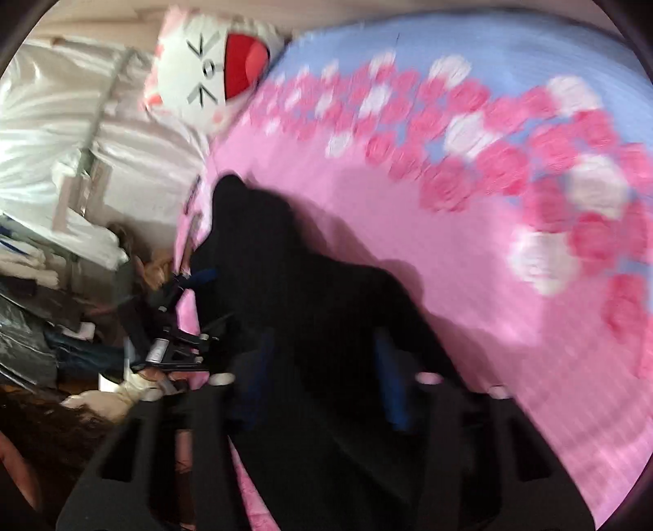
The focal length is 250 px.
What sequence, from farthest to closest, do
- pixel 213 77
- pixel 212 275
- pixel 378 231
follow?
pixel 213 77
pixel 212 275
pixel 378 231

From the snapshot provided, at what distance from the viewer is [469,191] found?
0.408 feet

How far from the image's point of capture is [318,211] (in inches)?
9.29

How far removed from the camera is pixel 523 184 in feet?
0.322

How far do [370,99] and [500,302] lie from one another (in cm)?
21.2

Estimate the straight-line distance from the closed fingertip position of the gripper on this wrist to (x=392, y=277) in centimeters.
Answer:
5.2

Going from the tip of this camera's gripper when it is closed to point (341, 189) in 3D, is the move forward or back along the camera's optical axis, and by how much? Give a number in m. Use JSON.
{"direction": "forward", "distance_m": 0.087}

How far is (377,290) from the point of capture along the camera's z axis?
140 millimetres

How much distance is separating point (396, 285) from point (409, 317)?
0.021 meters

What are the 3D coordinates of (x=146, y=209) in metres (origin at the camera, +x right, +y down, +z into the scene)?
(-0.673, -0.217, 0.759)

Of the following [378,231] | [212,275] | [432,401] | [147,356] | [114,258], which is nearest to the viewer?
[432,401]

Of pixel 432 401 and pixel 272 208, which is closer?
pixel 432 401

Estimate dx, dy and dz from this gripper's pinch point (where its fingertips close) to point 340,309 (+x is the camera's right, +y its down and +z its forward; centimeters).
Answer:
(0.8, -1.1, 1.6)

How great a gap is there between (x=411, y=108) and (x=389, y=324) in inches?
6.53

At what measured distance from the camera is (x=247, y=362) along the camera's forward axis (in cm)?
8.9

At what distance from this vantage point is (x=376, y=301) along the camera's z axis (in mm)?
138

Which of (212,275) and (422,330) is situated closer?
(422,330)

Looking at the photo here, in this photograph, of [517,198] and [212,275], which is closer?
[517,198]

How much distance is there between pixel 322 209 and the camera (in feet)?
0.760

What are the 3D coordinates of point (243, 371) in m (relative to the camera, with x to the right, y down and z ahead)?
(-0.030, 0.039, 0.084)

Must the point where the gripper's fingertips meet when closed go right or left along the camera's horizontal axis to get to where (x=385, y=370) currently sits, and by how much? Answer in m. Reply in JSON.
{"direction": "right", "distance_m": 0.022}

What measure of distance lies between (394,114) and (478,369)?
7.74 inches

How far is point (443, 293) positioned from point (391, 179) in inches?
3.62

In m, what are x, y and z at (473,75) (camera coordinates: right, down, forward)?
(0.109, -0.140, 0.119)

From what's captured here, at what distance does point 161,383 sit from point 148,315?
10.2 cm

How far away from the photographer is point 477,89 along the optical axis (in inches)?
4.62

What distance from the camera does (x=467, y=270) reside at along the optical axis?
121 mm
